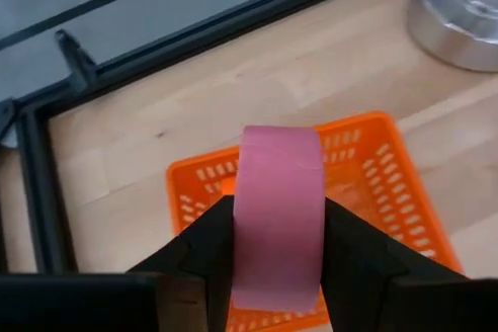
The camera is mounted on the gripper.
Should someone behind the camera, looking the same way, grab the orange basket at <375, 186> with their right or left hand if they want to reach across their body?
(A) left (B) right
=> A
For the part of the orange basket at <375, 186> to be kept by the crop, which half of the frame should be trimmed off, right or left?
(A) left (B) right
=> A
